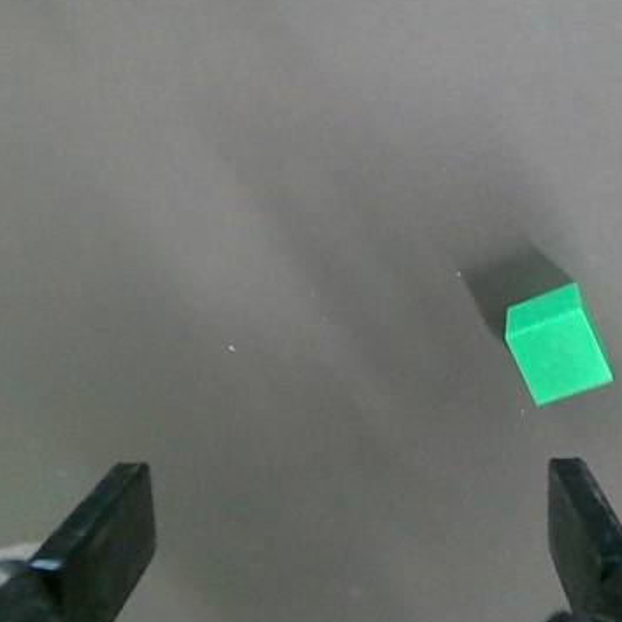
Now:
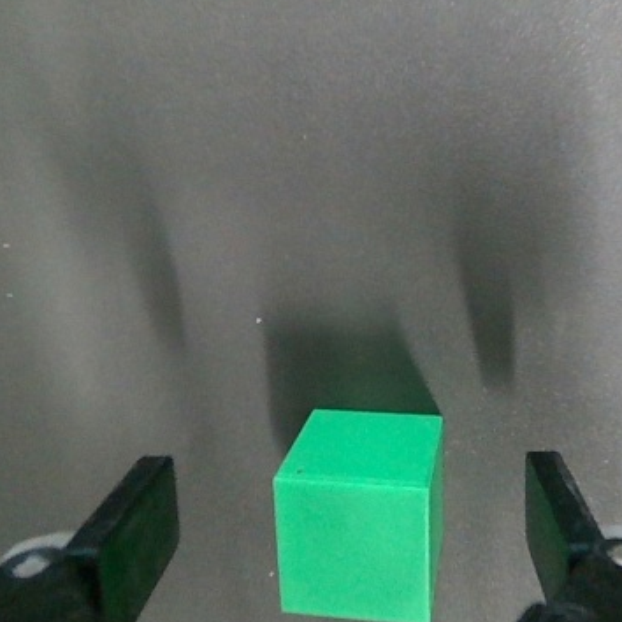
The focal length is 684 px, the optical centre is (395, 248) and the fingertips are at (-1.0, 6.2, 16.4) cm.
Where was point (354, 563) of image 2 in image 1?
[562, 362]
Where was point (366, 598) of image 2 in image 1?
[574, 374]
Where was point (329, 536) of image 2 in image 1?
[543, 350]
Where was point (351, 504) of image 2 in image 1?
[548, 333]
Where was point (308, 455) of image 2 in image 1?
[515, 321]
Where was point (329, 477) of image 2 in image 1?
[530, 322]
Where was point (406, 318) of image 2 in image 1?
[533, 239]
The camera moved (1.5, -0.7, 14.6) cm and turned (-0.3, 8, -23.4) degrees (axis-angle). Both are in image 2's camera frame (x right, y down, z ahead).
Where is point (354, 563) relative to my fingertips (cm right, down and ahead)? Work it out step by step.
Match in image 1: (562, 362)
Lens distortion: small
Without the rotation = (562, 362) rotated by (0.3, -8, 23.4) degrees = (409, 393)
Shift in y = 393 - 563 = -170 px
Pixels from centre = 393 - 248 = 145 px
Depth = (focal length * move down - pixels from centre * move ahead) / shift = (684 * (-0.7) - 145 * 14.6) / (-170) = (-478.8 - 2117) / (-170) = -2595.8 / (-170) = 15.3 cm
Right of the camera = (x - centre x) * depth / focal length = (354 - 395) * 15.3 / 684 = -0.9 cm
Down from the camera = (y - centre y) * depth / focal length = (563 - 248) * 15.3 / 684 = 7.0 cm
From the fingertips = (right, down, depth) - fingertips = (-0.9, 7.0, 15.3) - (-1.0, 6.2, 16.4) = (0.1, 0.8, -1.1) cm
Between the fingers? yes
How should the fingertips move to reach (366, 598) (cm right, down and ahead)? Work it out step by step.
Match in image 1: (574, 374)
Lens distortion: small
Without the rotation = (574, 374) rotated by (0.3, -8, 23.4) degrees = (415, 408)
Shift in y = 408 - 598 = -190 px
Pixels from centre = 408 - 248 = 160 px
Depth = (focal length * move down - pixels from centre * move ahead) / shift = (684 * (-0.7) - 160 * 14.6) / (-190) = (-478.8 - 2336) / (-190) = -2814.8 / (-190) = 14.8 cm
Right of the camera = (x - centre x) * depth / focal length = (366 - 395) * 14.8 / 684 = -0.6 cm
Down from the camera = (y - centre y) * depth / focal length = (598 - 248) * 14.8 / 684 = 7.6 cm
From the fingertips = (right, down, depth) - fingertips = (-0.6, 7.6, 14.8) - (-1.0, 6.2, 16.4) = (0.4, 1.4, -1.6) cm
Between the fingers? maybe
